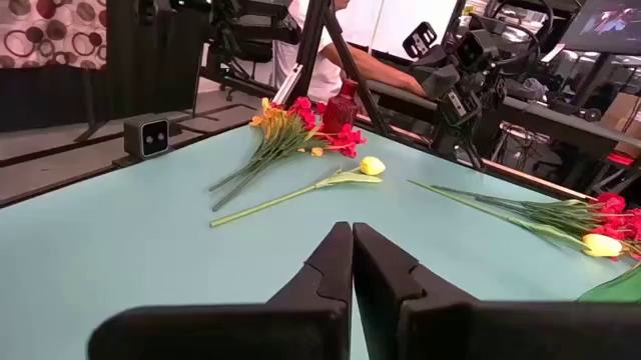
Along where the gripper points, the separation between its tips and the yellow bud located at (373, 166) is 16.3 in.
Lining my fingers up with the yellow bud located at (373, 166) takes a sideways move of 2.6 in to the right.
